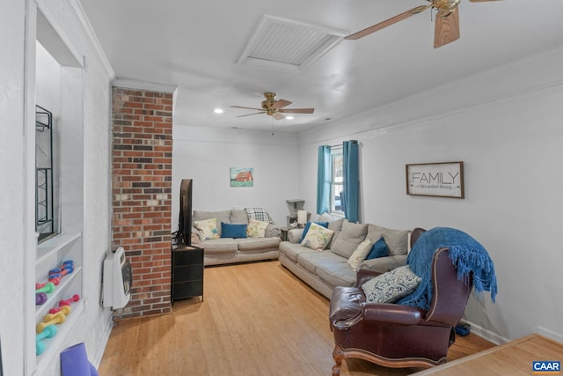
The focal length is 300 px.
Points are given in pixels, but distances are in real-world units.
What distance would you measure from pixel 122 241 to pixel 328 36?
9.05ft

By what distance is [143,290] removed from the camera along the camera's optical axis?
3.21 meters

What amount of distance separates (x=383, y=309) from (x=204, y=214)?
13.6 feet

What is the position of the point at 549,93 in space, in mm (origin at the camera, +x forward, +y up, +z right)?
(2426, 766, 2179)

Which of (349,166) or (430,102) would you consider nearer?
(430,102)

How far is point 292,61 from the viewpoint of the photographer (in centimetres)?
265

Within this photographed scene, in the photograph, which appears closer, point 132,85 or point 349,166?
point 132,85

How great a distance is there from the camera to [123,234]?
3.10 meters

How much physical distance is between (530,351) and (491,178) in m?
1.46

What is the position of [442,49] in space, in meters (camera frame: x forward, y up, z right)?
(2.38, 1.10, 1.29)

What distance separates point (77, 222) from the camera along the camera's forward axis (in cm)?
195

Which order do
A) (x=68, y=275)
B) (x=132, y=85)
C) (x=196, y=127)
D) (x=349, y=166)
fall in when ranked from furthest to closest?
(x=196, y=127)
(x=349, y=166)
(x=132, y=85)
(x=68, y=275)

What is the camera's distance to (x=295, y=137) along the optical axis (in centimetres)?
657

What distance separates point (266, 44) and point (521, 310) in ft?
10.3

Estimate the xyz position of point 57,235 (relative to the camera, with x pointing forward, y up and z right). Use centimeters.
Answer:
(184, -29, -138)

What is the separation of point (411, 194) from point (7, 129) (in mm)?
3733

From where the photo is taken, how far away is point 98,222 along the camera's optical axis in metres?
2.51

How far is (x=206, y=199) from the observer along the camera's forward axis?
5.87 m

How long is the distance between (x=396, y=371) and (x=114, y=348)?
7.78ft

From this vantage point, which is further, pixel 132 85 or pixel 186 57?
pixel 132 85

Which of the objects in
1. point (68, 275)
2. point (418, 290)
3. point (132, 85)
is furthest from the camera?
point (132, 85)

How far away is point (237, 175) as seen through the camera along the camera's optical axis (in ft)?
20.0

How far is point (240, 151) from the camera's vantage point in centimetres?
612
